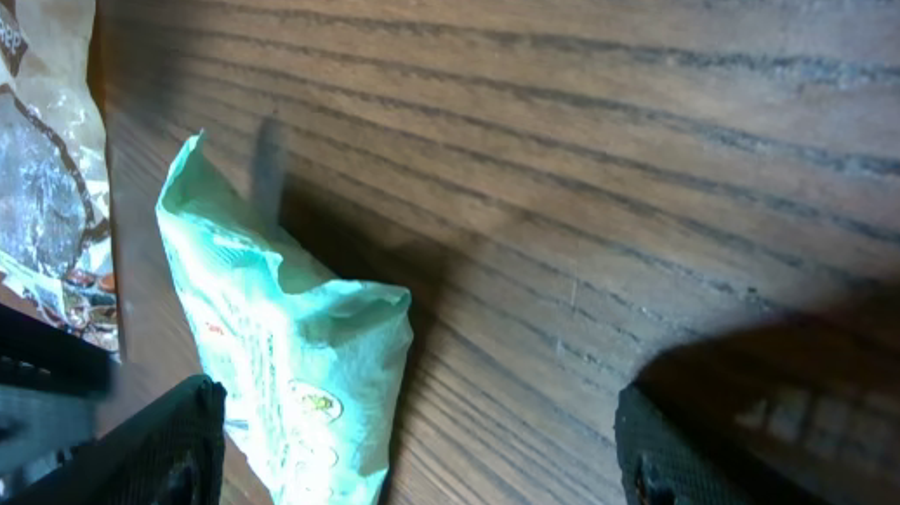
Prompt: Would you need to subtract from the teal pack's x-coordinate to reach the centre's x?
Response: no

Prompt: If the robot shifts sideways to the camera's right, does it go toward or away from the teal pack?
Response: away from

